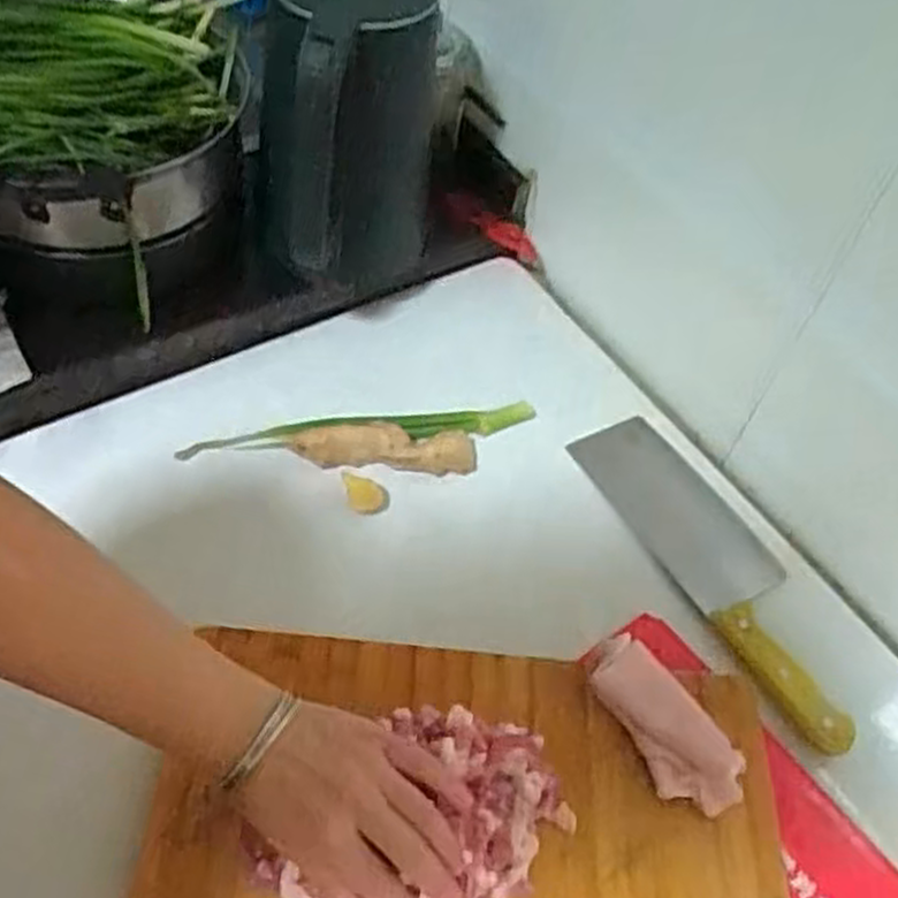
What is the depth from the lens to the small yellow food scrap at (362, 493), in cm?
69.6
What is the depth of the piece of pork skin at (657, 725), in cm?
56.1
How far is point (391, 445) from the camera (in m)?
0.699
